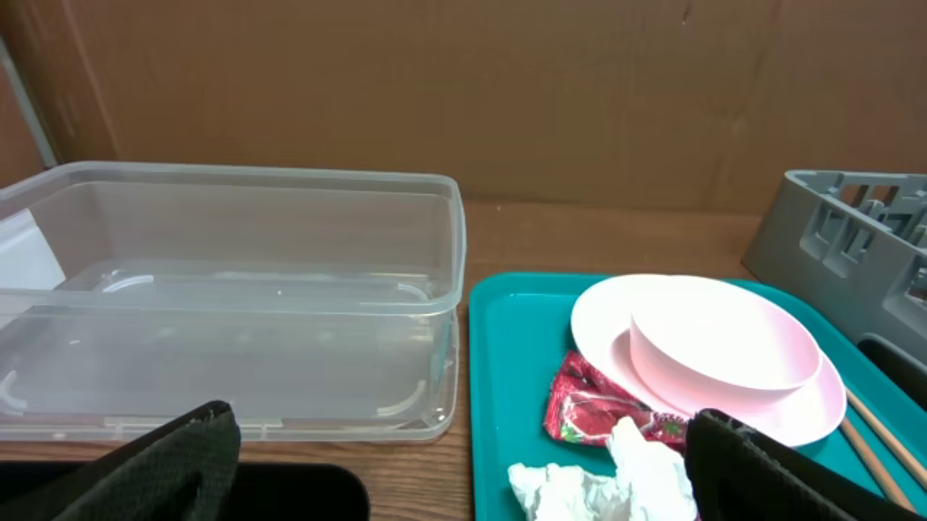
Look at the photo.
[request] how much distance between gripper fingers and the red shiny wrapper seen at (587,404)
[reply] Approximately 0.221 metres.
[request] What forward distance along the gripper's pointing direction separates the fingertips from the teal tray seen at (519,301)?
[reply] Approximately 0.288 metres.
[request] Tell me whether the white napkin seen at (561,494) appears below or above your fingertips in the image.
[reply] Below.
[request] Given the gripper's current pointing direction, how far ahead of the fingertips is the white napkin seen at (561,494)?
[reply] Approximately 0.086 metres.
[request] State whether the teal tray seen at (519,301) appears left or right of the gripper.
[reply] Right.
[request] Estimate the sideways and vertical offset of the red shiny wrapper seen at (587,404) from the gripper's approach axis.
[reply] 0.077 metres right, 0.138 metres down.
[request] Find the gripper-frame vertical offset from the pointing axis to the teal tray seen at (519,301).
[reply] 0.143 metres down.
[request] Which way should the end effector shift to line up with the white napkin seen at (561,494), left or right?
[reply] Right.
